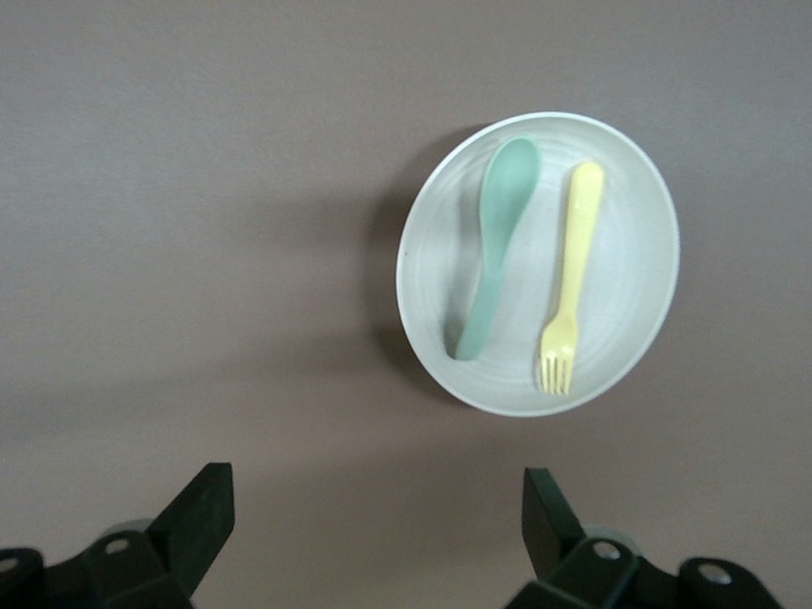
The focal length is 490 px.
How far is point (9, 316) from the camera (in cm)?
28.3
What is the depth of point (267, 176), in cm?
29.8
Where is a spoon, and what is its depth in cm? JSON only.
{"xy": [511, 174], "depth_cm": 31.0}
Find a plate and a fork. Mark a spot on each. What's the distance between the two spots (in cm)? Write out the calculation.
Plate: at (632, 267), depth ≈ 35.9 cm
Fork: at (560, 336), depth ≈ 35.5 cm
Gap in the image plane ≈ 7.4 cm
Depth gap = 35.9 − 35.5 = 0.4 cm
Straight-line distance = √(gap in the image plane² + depth gap²) = √(7.4² + 0.4²) = 7.4 cm
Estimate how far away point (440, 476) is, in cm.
37.1
